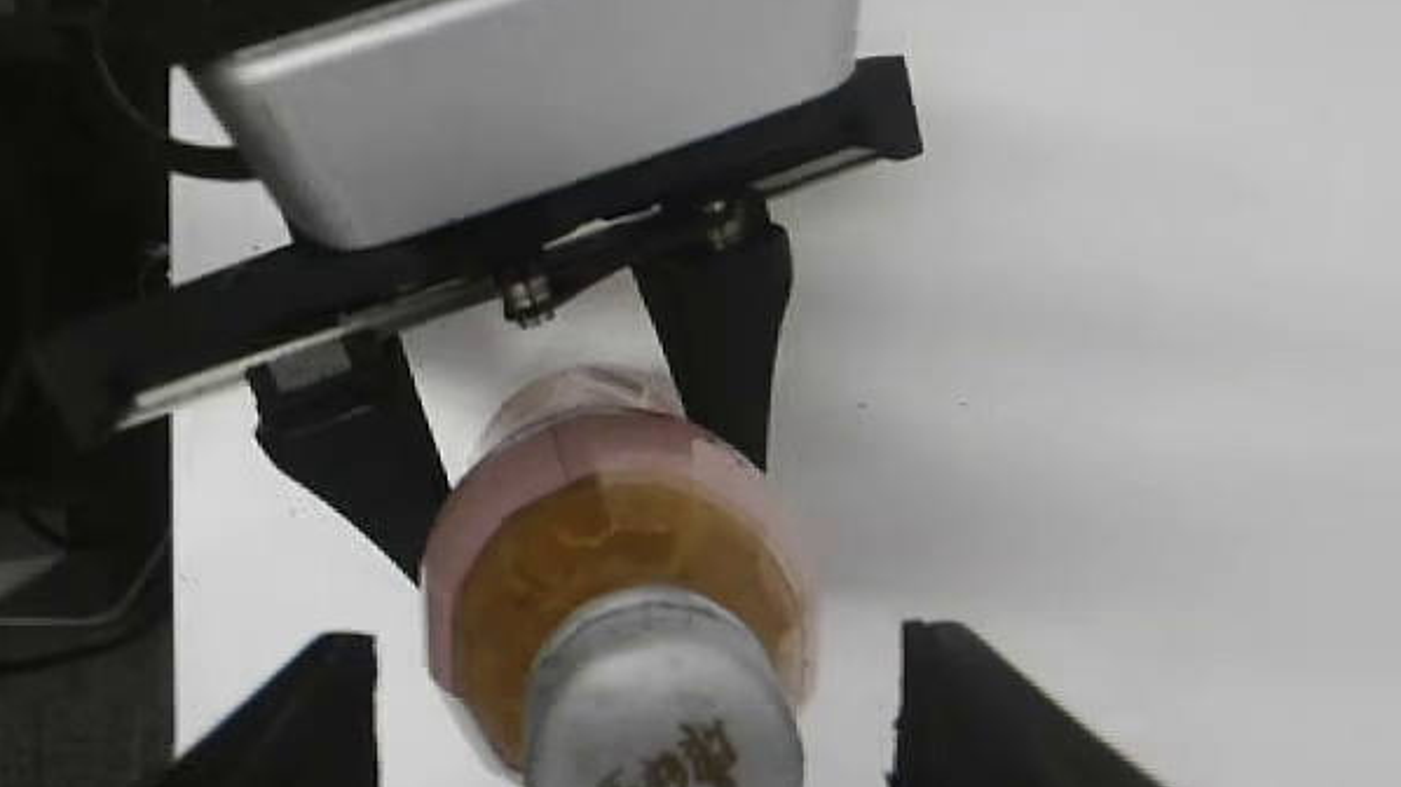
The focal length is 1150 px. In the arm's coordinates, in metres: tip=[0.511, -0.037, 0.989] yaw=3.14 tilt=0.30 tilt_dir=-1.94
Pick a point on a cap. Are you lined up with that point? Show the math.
Cap: pixel (664, 776)
Spot straight below the gripper: (646, 715)
Gap right in the image ≈ 0.000 m
Gap up in the image ≈ -0.004 m
Image right, in the arm's axes = (cos(yaw), sin(yaw)) = (cos(3.14), sin(3.14)) = (-1.000, 0.002)
Image up, in the arm's axes = (-sin(yaw), cos(yaw)) = (-0.002, -1.000)
Move = gap right × image right + gap up × image up = 0.000 × (-1.000, 0.002) + (-0.004) × (-0.002, -1.000) = (0.000, 0.004) m
Target = tip + move = (0.511, -0.037) + (0.000, 0.004) = (0.511, -0.033) m
Length of the move = √(0.000² + 0.004²) = 0.004 m
Lined up (within 0.02 m)? 0.004 < 0.02, so yes
